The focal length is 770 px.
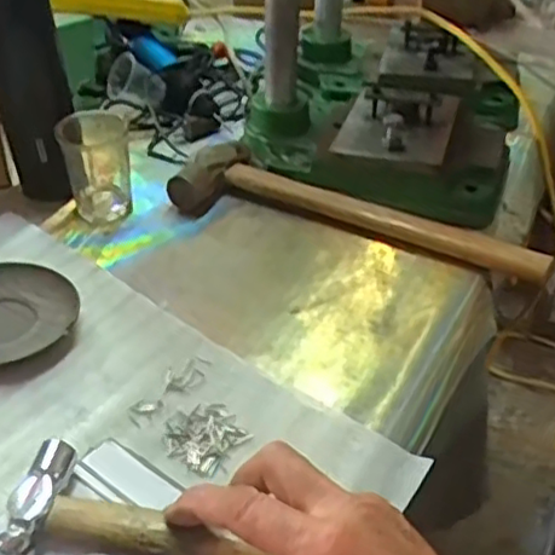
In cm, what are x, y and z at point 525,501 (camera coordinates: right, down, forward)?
(35.3, 32.0, 110.0)

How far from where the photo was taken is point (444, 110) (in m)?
0.750

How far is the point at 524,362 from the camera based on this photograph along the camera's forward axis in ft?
4.562

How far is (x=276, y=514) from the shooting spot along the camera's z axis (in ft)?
0.984

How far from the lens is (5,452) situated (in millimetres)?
453

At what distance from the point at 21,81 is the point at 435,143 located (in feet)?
1.177

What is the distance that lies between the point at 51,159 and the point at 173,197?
11.1 cm

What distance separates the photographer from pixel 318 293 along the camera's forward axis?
1.950ft

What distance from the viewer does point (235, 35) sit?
1080 millimetres

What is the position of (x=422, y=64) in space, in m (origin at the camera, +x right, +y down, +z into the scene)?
(0.156, -0.230, 0.865)

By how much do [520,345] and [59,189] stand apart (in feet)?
3.267

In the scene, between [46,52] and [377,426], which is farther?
[46,52]

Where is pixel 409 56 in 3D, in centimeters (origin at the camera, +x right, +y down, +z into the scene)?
(14.4, -24.3, 88.1)

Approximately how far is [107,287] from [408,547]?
354mm

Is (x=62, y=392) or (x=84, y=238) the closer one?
(x=62, y=392)

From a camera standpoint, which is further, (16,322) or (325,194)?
(325,194)

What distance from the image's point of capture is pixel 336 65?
89.7 centimetres

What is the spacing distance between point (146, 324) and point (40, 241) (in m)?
0.143

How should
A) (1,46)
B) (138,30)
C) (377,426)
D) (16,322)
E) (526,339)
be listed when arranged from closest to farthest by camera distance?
(377,426) → (16,322) → (1,46) → (138,30) → (526,339)

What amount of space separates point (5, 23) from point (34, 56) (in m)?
0.032

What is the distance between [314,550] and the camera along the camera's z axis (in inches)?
11.20

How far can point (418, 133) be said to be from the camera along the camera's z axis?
71.4cm

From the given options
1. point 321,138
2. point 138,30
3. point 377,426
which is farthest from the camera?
point 138,30
